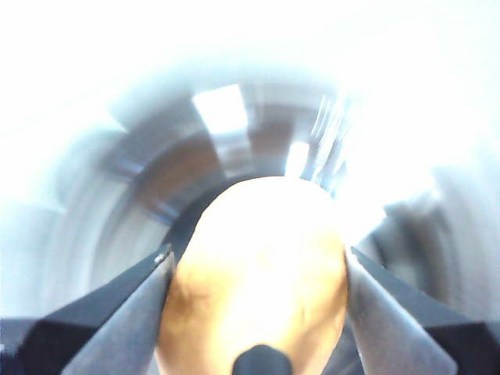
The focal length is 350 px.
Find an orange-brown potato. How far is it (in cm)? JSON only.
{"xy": [259, 279], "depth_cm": 10.0}
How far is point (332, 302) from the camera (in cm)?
10.7
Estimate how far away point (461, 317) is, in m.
0.084
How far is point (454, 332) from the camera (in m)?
0.070
